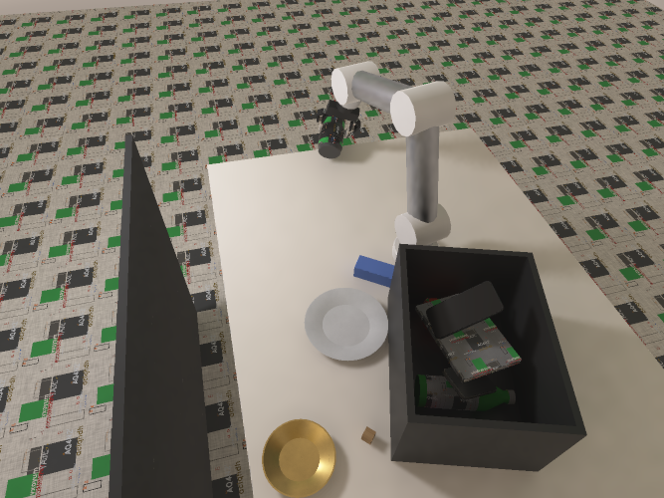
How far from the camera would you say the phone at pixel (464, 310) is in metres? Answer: 0.944 meters.
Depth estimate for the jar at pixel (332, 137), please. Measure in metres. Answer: 1.469 meters.
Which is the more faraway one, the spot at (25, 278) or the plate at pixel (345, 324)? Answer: The spot at (25, 278).
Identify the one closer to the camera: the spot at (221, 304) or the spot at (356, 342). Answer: The spot at (356, 342).
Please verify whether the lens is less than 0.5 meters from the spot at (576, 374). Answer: No.
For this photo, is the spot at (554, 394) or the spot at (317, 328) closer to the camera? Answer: The spot at (554, 394).
